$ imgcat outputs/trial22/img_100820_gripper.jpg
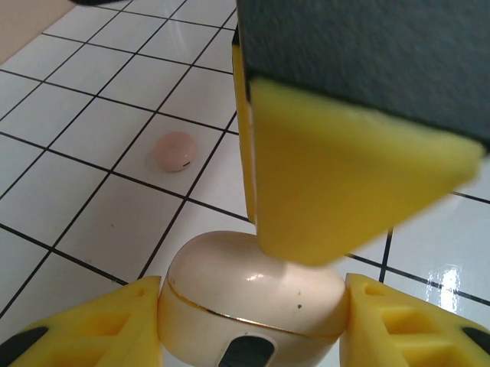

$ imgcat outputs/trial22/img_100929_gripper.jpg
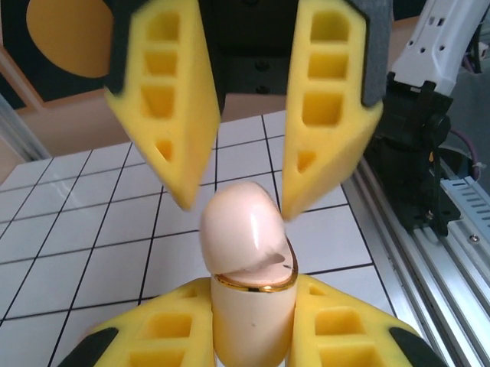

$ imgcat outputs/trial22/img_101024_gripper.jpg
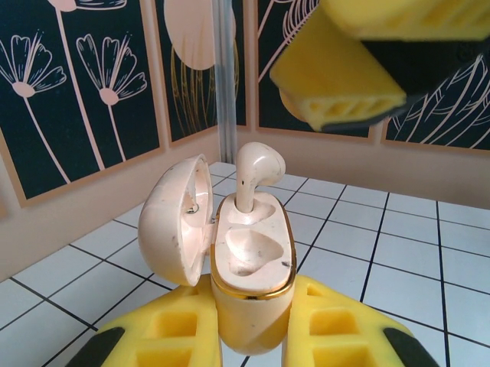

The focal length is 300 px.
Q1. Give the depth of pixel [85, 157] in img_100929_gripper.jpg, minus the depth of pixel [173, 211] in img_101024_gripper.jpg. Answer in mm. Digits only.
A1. 616

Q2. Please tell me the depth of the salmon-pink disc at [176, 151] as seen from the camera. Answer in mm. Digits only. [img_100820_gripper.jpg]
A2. 328

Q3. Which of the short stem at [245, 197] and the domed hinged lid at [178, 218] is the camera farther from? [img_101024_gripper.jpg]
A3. short stem

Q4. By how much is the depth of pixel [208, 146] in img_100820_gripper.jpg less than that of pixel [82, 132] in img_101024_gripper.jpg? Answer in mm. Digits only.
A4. 193

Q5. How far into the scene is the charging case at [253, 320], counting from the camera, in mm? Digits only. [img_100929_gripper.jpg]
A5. 68

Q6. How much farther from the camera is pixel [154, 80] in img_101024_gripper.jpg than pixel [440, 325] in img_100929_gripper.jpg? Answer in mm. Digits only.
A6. 370

